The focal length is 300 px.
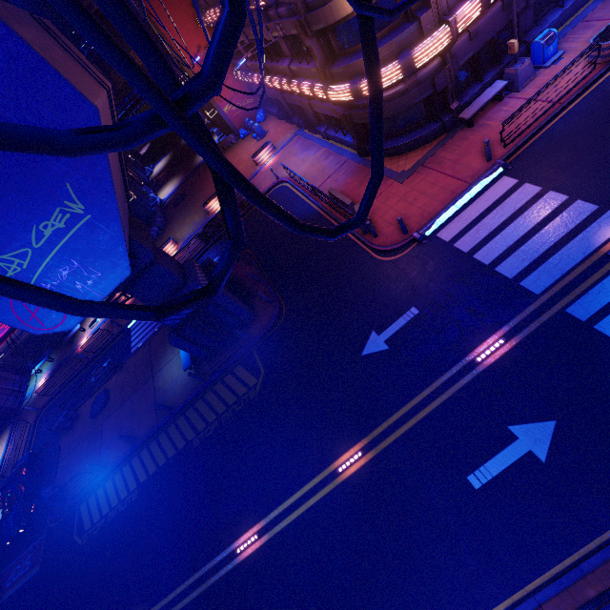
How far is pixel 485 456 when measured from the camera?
29.6ft

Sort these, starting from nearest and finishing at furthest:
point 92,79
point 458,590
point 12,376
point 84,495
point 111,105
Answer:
point 458,590 → point 92,79 → point 111,105 → point 84,495 → point 12,376

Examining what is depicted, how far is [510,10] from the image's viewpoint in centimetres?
1405

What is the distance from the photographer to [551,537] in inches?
298

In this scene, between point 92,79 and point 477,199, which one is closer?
point 92,79

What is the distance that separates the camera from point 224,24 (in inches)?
46.0

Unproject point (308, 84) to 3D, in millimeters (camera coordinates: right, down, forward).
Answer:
(194, -12841, 17750)

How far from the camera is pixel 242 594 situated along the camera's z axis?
1077 cm

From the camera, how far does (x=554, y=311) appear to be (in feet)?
32.4

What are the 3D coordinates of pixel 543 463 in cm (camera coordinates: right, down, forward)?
(647, 430, 827)

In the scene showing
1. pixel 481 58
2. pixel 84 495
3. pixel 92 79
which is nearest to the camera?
pixel 92 79

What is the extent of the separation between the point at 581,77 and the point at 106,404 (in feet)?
106

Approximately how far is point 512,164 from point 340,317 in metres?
10.1

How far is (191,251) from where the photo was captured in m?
26.5

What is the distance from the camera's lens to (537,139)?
13.4 metres

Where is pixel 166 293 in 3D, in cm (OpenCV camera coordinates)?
(-691, -59, 1520)

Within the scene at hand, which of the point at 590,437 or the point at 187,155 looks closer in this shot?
the point at 590,437

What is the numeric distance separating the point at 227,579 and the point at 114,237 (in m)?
12.9

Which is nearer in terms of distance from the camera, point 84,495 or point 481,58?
point 481,58

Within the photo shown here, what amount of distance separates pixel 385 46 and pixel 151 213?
105 ft

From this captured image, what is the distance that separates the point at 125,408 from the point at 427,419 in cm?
1896

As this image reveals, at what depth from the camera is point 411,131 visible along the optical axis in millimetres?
16750

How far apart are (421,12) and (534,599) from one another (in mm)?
19660
